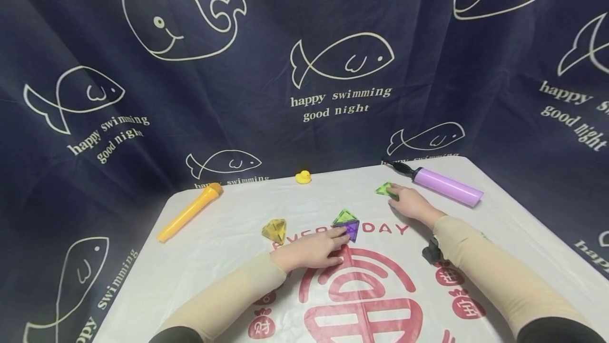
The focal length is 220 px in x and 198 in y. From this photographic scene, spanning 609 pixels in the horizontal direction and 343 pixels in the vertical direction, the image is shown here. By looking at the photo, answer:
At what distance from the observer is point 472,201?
0.565 meters

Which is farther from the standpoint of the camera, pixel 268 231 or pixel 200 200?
pixel 200 200

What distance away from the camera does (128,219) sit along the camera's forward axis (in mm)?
600

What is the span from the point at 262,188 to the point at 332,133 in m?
0.295

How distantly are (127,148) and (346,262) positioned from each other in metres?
0.674

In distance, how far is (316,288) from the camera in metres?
0.469

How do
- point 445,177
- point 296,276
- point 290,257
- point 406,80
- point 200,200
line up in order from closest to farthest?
point 290,257
point 296,276
point 406,80
point 445,177
point 200,200

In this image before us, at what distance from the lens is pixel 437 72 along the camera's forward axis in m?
0.532

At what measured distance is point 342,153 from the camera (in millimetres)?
711

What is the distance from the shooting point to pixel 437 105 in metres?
0.596

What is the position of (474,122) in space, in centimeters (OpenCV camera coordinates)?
(50.0, -15.3, 63.7)

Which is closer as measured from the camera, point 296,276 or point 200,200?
point 296,276

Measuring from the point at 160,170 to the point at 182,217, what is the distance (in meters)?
0.186

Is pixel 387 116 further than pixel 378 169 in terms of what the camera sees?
No

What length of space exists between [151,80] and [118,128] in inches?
7.64

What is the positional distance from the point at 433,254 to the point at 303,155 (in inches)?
16.95

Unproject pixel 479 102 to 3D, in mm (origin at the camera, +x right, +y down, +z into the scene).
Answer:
(477, -202, 593)

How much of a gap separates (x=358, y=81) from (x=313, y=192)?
0.363 m

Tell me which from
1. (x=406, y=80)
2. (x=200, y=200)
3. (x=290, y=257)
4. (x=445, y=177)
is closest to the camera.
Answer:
(x=290, y=257)

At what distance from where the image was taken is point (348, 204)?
0.630 meters

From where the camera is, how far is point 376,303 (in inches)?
17.03

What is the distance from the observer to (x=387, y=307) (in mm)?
426

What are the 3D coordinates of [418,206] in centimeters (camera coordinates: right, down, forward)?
(27.5, 9.1, 51.5)
